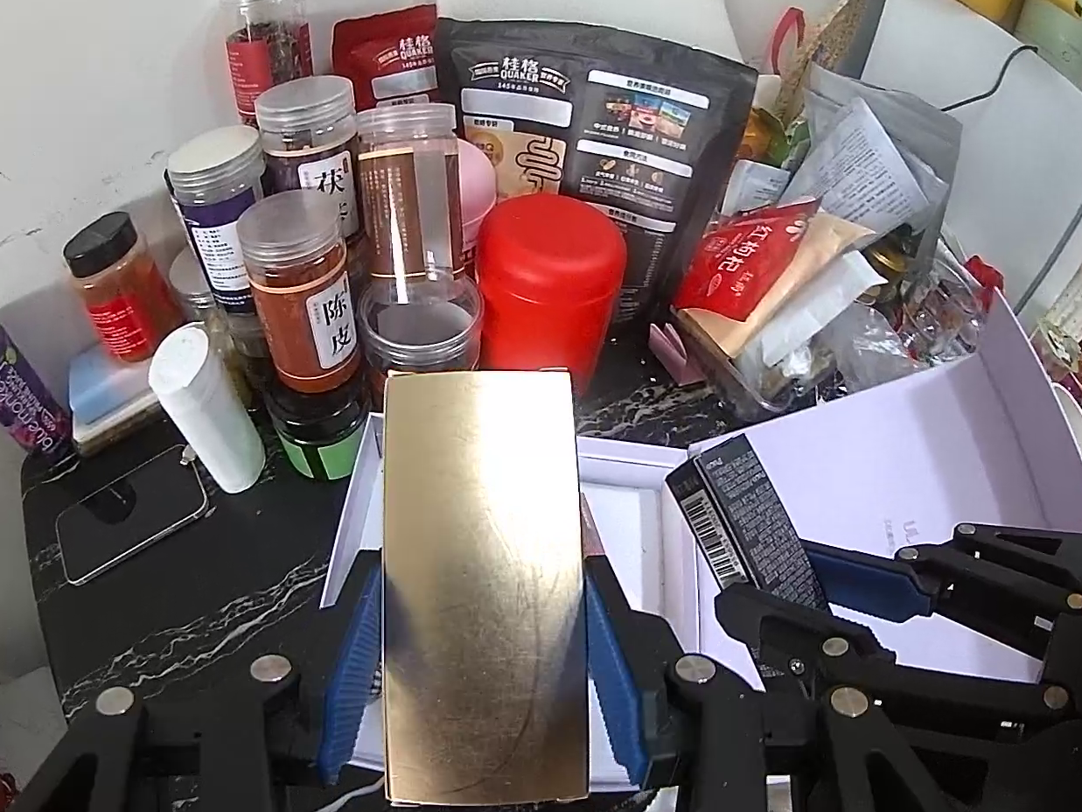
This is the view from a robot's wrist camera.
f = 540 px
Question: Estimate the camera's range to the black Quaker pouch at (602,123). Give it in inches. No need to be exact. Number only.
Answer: 13

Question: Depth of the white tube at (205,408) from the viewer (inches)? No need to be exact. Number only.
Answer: 12

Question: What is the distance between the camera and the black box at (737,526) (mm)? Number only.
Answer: 140

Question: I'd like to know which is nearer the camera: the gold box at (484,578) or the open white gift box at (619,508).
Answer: gold box

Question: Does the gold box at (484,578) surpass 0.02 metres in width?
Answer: yes

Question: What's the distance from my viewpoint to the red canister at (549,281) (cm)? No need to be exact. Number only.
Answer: 32

